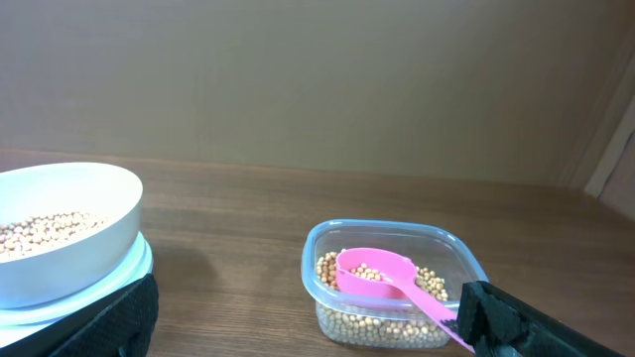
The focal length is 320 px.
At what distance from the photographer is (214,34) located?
21.01 inches

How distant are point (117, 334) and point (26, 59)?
0.704 m

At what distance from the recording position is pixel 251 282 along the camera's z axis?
13.93 inches

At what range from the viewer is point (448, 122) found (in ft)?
1.950

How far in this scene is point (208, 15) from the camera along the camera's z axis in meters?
0.521

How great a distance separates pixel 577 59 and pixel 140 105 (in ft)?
2.538

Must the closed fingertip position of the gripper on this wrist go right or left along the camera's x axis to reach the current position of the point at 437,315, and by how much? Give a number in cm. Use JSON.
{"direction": "right", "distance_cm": 8.6}

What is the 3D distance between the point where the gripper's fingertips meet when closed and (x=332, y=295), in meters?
0.162

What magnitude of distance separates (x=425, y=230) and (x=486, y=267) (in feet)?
0.433

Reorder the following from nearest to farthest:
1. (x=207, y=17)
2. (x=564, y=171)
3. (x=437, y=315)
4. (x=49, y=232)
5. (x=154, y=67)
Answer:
1. (x=437, y=315)
2. (x=49, y=232)
3. (x=207, y=17)
4. (x=154, y=67)
5. (x=564, y=171)

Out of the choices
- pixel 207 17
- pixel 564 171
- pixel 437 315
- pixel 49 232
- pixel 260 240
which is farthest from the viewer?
pixel 564 171

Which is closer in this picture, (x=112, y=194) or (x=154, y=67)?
(x=112, y=194)

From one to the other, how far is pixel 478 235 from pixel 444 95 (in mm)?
254

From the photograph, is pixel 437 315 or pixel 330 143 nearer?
pixel 437 315

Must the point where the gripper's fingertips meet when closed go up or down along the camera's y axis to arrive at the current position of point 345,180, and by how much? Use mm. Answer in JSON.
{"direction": "up", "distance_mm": 29}

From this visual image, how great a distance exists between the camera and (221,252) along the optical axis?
1.296 ft

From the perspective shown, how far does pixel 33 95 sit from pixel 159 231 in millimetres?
411

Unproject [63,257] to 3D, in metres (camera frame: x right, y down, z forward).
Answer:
(-0.185, 0.059, 0.236)

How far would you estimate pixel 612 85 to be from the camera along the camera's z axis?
0.562 metres

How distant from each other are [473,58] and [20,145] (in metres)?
0.864

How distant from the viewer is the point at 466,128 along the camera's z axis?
59.9cm

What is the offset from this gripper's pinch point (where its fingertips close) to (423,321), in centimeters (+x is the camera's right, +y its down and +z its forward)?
(8.3, 7.5, 14.9)

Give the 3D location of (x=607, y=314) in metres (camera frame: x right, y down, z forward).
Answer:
(0.317, 0.148, 0.345)

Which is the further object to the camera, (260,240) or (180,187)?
(180,187)

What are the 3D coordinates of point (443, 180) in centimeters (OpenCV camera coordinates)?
(25.4, 0.6, 63.4)

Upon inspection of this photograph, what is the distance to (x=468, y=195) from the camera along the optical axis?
0.583m

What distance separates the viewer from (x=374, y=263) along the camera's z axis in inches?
12.92
